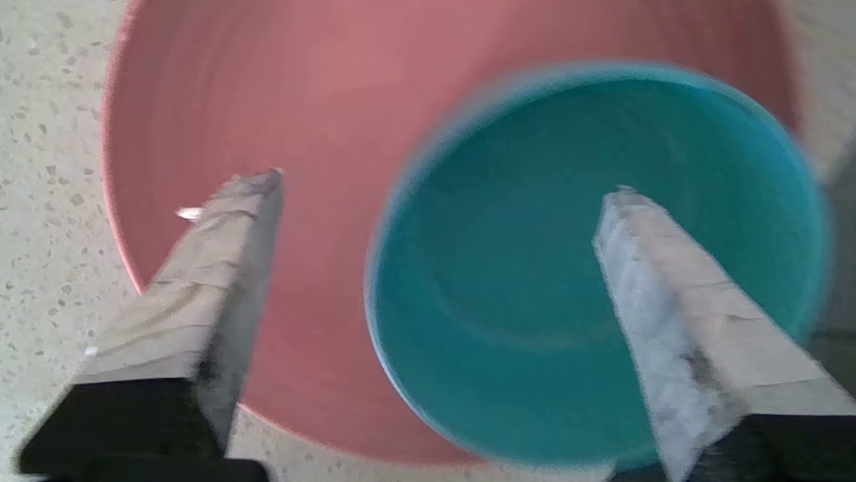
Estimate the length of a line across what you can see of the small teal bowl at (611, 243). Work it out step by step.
True span ≈ 11.8 cm
Edge pixels: (408, 405), (772, 116)
Apparent span = √((772 − 408)² + (405 − 116)²) = 465 px
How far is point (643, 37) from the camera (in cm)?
17.6
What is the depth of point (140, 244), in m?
0.176
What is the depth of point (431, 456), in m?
0.203
